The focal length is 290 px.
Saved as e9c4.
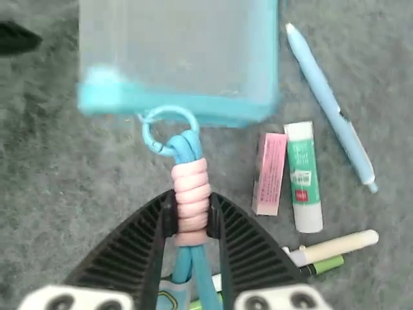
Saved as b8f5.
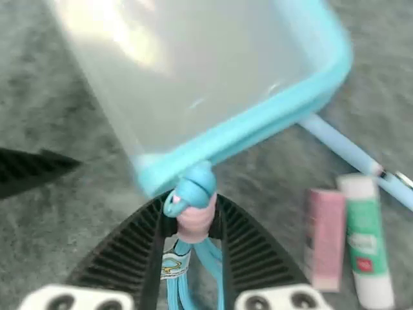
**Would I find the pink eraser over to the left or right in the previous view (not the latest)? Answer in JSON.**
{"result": "right"}

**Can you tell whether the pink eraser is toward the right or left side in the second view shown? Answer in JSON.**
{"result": "right"}

